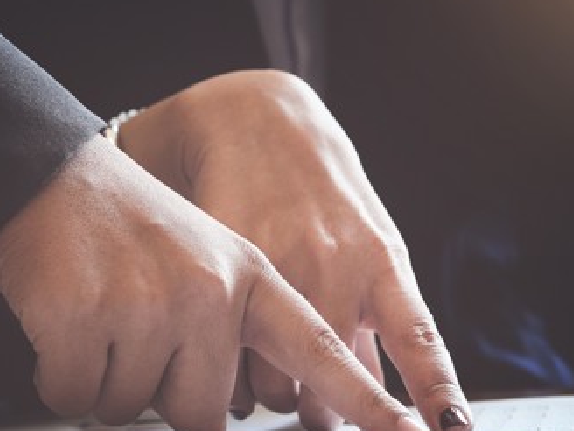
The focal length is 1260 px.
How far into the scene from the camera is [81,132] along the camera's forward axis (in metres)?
0.57

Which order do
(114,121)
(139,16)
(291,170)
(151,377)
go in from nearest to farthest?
(151,377) < (291,170) < (114,121) < (139,16)

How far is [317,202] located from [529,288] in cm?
46

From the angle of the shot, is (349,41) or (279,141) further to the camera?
(349,41)

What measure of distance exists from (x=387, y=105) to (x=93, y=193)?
60cm

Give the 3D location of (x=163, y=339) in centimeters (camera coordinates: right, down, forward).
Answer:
(-5, 5, 55)

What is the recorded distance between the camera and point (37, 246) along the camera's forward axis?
545 mm

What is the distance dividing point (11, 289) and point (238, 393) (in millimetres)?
152

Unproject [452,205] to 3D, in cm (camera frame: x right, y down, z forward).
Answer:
(15, -1, 111)

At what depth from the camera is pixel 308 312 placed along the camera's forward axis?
575 mm

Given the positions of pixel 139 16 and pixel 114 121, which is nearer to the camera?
pixel 114 121

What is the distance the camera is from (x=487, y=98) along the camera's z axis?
114 centimetres

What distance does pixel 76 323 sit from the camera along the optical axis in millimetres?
535

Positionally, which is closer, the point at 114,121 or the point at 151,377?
the point at 151,377

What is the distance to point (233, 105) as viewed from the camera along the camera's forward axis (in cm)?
74

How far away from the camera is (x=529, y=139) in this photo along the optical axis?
1122mm

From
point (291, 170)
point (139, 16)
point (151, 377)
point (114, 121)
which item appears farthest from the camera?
point (139, 16)

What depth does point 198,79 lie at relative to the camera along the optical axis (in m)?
1.06

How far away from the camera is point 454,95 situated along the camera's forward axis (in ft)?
3.73

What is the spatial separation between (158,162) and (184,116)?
38 mm

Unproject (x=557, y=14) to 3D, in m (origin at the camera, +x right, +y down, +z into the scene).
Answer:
(0.25, -0.18, 1.14)

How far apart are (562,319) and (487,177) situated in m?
0.14

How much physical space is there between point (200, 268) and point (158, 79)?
0.53m
